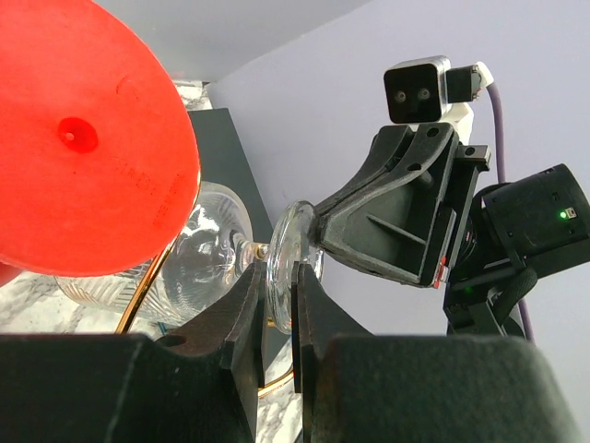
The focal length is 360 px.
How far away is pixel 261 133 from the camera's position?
2.313 ft

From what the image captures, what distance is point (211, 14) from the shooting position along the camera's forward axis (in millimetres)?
472

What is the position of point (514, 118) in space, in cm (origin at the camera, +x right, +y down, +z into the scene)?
(31.7, -15.7, 52.4)

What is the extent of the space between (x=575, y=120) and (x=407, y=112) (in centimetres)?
38.0

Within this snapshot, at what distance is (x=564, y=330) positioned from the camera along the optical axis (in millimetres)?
560

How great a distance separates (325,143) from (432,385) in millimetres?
649

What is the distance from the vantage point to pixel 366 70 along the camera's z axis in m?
0.60

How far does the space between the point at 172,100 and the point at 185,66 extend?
21.85 inches

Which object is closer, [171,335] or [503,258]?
[171,335]

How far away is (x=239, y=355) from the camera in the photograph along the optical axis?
0.07 m

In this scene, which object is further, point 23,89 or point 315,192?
point 315,192

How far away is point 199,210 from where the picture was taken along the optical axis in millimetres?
153

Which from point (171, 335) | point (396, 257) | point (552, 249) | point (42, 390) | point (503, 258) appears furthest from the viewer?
point (503, 258)

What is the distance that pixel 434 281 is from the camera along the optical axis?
20.9 cm

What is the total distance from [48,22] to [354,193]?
0.469 feet

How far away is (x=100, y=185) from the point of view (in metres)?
0.09

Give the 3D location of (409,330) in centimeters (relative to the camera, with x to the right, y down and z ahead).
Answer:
(21.1, 19.8, 68.2)

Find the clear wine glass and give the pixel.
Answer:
[207, 254]
